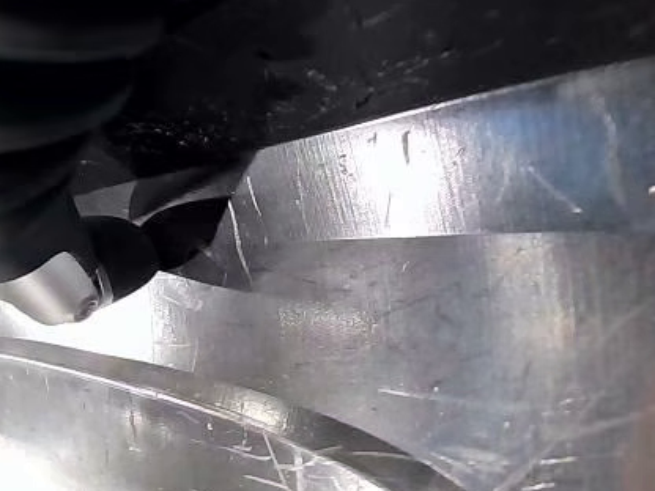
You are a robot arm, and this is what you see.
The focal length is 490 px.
Range to the spot at <224, 115>? I need it in centimetres. 9.3
Range to the spot at <402, 425>? I need it in centimetres. 9.0
Range to the spot at <613, 254>? I need it in centimetres. 7.9
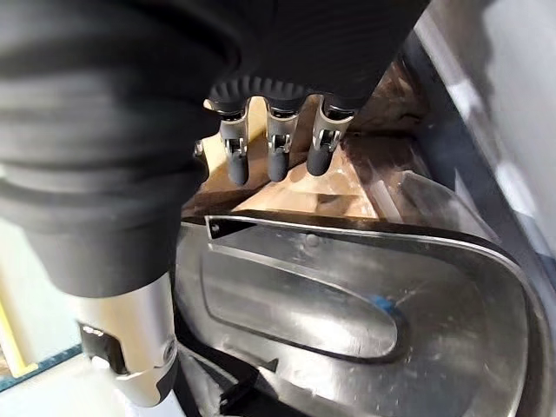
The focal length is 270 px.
Range to the spot at <171, 318>? I need it in centimetres. 8.1
Range to the spot at <346, 87>? I need it in centimetres. 8.3
Range to the spot at <168, 351>? I need it in centimetres. 8.4
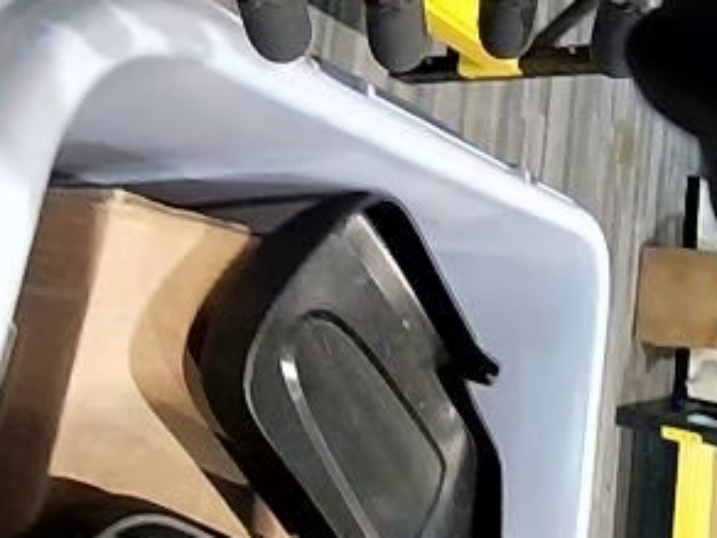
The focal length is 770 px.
Range to the spot at <101, 534>? I need it in centimetres. 27.7
Range to the spot at <303, 197>? I need it in centimetres. 35.6
Range to the spot at <502, 124>? I need it in centimetres. 111.4
